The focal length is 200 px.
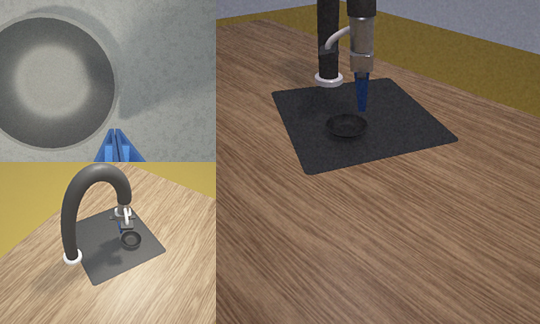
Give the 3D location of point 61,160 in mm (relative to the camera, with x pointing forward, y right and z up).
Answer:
(189, -45, -75)

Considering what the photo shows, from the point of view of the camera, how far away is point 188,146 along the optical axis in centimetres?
19.2

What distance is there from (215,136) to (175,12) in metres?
0.120

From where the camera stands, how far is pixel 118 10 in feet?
0.529

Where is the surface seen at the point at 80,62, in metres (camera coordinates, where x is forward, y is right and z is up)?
(0.165, -0.022, 0.015)

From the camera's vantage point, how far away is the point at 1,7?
6.17 inches

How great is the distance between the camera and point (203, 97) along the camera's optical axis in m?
0.182

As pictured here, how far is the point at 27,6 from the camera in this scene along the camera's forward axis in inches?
6.20

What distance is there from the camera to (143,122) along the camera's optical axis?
0.605 feet

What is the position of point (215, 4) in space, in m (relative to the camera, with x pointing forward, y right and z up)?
(0.164, 0.086, 0.061)

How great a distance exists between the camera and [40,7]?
0.519 ft

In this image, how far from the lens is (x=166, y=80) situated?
0.579 feet

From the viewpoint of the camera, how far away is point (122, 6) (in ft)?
0.528
